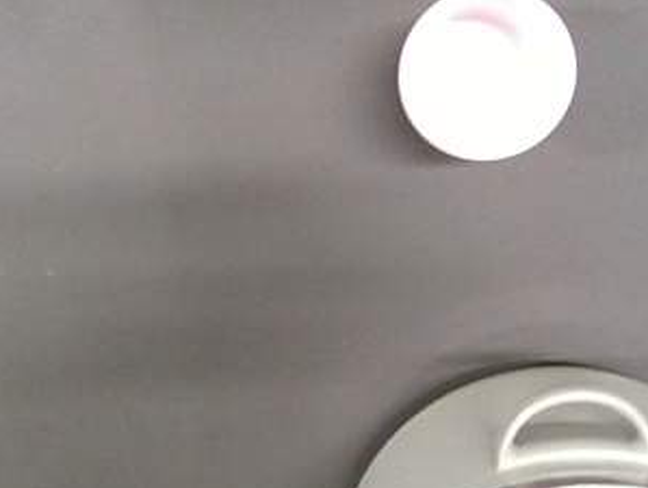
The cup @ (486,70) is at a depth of 17.6 inches.
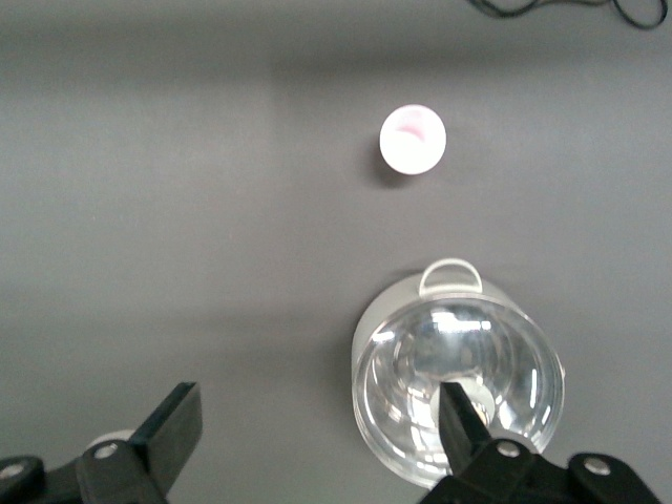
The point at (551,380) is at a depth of 18.5 inches.
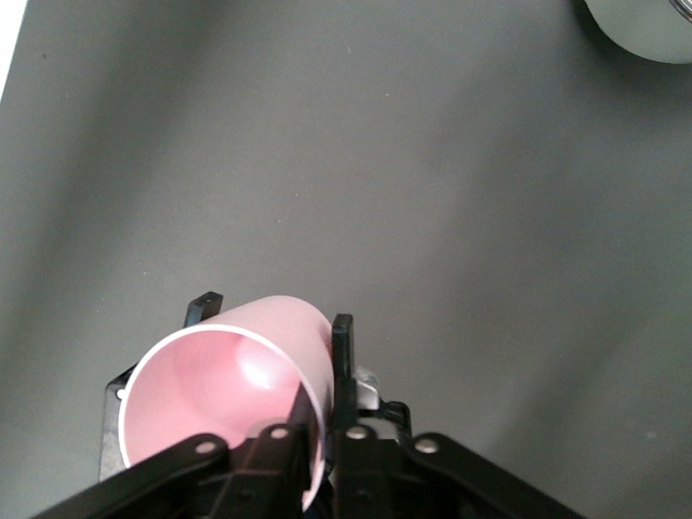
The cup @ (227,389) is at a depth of 7.8 inches.
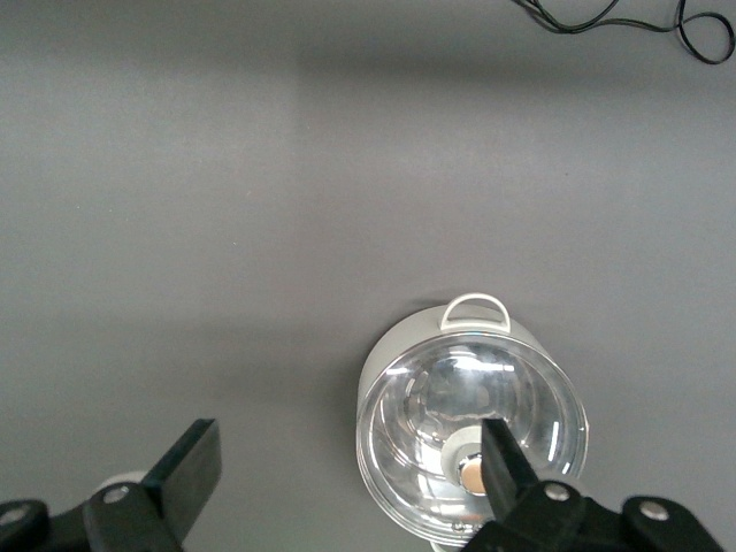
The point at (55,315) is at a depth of 23.0 inches.
